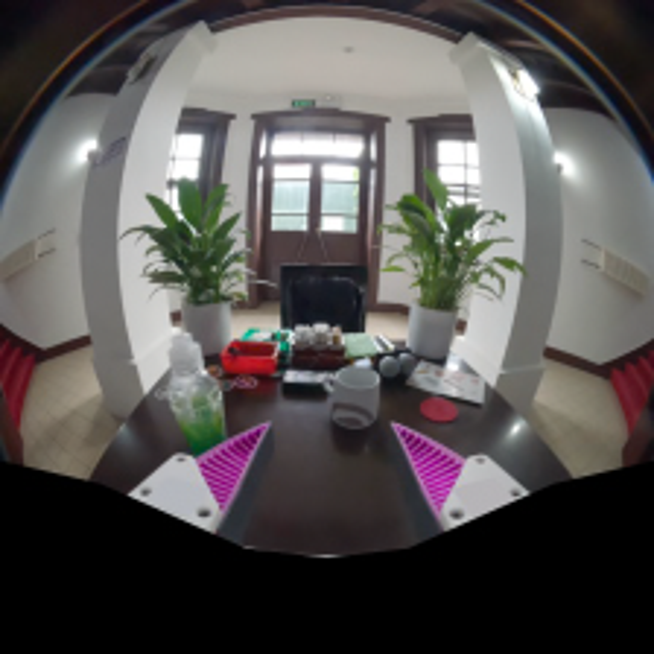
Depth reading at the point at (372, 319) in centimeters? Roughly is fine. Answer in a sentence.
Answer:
It's about 344cm away.
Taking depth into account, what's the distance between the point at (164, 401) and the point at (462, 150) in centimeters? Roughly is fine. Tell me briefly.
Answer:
406cm
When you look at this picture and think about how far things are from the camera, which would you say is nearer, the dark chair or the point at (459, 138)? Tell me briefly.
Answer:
Should be the dark chair.
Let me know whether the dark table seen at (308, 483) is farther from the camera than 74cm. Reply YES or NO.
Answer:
NO
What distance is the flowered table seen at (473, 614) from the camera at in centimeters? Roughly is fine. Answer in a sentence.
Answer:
I can't see the flowered table here.
